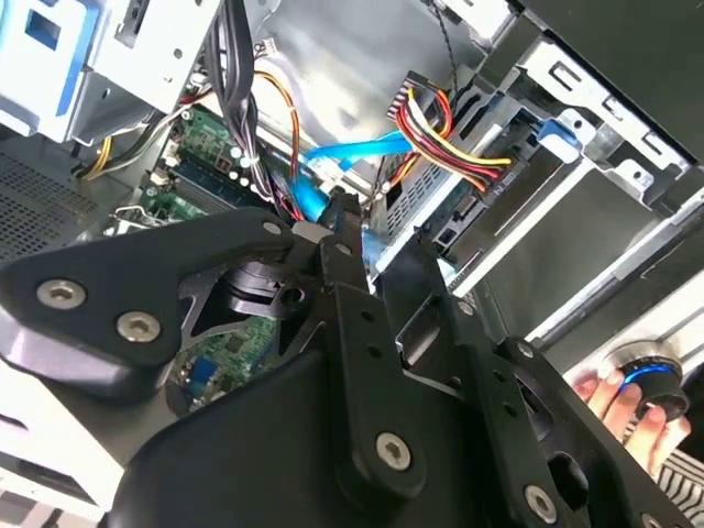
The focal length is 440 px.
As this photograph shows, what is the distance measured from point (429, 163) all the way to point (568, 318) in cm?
10.6

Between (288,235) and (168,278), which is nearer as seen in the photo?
(168,278)

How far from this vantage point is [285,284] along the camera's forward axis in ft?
0.348

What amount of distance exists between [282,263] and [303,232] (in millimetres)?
16

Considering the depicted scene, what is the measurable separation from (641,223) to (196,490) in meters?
0.225

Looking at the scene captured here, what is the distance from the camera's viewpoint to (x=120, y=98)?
0.210 metres

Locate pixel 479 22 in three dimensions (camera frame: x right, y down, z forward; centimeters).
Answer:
(4.3, -8.0, 14.5)

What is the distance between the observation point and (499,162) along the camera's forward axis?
0.180 m

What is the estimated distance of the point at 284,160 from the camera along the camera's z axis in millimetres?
337

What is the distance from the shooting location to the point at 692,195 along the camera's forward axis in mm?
172

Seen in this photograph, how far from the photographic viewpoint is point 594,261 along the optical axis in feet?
0.760

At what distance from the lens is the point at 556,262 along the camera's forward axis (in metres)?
0.261

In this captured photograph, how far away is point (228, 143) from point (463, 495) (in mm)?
306

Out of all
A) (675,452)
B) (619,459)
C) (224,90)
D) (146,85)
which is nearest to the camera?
(619,459)

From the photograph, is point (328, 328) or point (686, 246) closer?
point (328, 328)

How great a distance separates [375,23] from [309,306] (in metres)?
0.255

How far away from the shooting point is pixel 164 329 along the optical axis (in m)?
0.068

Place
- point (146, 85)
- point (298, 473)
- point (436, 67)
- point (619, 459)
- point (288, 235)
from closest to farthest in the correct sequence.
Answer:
point (298, 473), point (619, 459), point (288, 235), point (146, 85), point (436, 67)

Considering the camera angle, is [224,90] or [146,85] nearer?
[146,85]

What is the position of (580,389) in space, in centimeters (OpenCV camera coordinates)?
(23.4, 13.0, 44.0)

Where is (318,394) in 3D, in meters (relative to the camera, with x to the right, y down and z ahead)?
(-0.005, 0.023, 0.075)

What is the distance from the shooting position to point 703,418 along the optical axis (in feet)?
2.219

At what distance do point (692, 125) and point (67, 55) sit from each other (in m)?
0.225
